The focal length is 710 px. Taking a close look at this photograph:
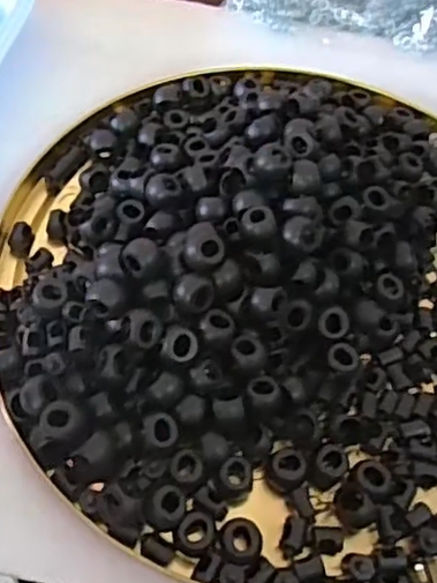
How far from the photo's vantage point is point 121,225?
357 mm

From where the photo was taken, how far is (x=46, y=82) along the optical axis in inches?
16.98

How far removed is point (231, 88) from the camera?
42.2cm

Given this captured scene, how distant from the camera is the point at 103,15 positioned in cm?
45.5

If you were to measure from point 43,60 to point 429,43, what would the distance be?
254 millimetres

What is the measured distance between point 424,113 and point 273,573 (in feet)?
0.93

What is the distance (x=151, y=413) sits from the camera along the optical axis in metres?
0.30

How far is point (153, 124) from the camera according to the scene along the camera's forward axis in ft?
1.31

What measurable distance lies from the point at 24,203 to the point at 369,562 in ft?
0.79

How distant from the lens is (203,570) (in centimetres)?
28.8

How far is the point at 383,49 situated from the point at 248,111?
133mm

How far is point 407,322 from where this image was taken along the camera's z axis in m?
0.35

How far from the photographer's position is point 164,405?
0.993ft

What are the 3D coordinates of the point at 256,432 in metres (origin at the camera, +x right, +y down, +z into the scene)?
(0.016, 0.059, 0.307)

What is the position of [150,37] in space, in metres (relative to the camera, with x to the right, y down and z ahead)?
(-0.045, -0.167, 0.458)

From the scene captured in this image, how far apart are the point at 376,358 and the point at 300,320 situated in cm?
4.4

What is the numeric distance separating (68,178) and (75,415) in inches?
6.05

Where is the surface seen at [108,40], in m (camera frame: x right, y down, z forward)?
(-0.071, -0.163, 0.451)
